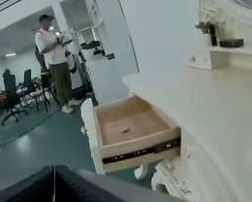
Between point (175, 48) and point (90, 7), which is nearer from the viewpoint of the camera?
point (175, 48)

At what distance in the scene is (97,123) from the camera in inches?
21.67

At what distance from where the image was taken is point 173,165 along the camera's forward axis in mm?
471

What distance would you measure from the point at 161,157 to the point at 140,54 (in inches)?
56.46

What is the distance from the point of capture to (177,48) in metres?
1.00

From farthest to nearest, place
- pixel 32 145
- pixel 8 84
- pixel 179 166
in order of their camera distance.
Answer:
pixel 8 84, pixel 32 145, pixel 179 166

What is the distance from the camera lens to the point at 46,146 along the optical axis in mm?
1562

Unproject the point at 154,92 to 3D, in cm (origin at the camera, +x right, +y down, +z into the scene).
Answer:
(9.8, -2.7, 53.7)

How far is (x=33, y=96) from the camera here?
2.94 m

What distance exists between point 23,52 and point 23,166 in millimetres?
4382

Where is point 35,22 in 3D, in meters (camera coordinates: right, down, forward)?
(-2.507, -2.422, 3.413)

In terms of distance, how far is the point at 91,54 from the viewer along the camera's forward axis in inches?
113.45

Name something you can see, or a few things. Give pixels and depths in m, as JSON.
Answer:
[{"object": "standing person", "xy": [57, 59], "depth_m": 2.140}]

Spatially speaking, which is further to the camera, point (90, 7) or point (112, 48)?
point (90, 7)

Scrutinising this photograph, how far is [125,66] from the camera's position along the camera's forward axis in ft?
6.05

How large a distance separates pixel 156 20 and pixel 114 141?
97.0cm

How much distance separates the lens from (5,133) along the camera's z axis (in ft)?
6.31

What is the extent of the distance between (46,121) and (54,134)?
566 millimetres
